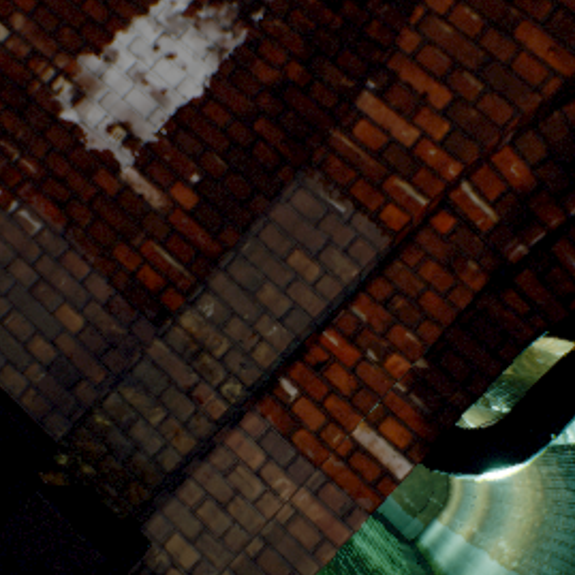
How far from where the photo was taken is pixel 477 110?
278 centimetres

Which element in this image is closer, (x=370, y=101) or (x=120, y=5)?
(x=370, y=101)

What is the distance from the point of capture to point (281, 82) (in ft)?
10.5

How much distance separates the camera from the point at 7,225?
125 inches

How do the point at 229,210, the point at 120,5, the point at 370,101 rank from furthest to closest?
the point at 120,5, the point at 229,210, the point at 370,101

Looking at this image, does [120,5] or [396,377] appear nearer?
[396,377]

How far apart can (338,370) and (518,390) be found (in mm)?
10781

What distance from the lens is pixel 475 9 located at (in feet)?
9.29

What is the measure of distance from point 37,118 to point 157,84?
1.89 feet

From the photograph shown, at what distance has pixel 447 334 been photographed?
2.86m

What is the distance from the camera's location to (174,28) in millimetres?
3342

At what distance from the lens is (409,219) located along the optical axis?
2.74m

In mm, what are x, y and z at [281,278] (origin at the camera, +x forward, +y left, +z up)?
(2751, 25, 15)

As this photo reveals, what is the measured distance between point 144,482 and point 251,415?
1.62 feet

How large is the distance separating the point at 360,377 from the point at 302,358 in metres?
0.25

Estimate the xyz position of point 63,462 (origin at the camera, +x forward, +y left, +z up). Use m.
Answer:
(2.67, 0.90, -0.71)

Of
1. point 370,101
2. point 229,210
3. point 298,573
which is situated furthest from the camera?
point 229,210

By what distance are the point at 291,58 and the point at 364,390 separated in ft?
5.02

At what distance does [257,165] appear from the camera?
3.11 metres

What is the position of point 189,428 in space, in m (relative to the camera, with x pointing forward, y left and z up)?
(2.64, 0.39, -0.57)

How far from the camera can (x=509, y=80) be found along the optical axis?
277 cm

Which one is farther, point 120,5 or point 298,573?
point 120,5

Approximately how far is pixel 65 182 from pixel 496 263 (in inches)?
75.7
